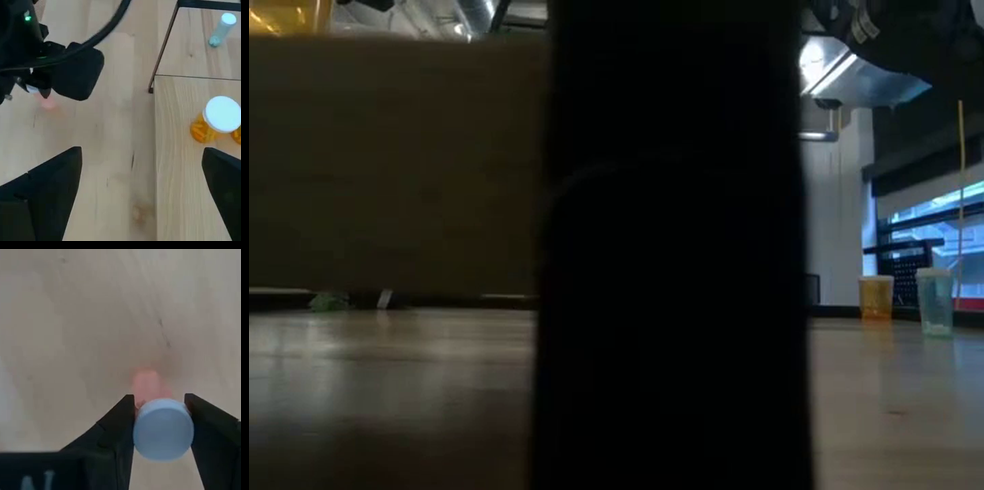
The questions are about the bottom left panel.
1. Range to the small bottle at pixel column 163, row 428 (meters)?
It's roughly 0.086 m from the lens.
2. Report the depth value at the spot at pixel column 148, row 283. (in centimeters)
About 14.1 cm.
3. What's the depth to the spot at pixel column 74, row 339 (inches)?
It's roughly 6.1 in from the lens.
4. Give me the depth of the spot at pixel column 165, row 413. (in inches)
I'd estimate 3.4 in.
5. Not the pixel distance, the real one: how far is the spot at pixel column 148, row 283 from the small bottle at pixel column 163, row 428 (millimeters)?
It's about 98 mm.
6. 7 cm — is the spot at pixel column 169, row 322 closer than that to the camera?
No.
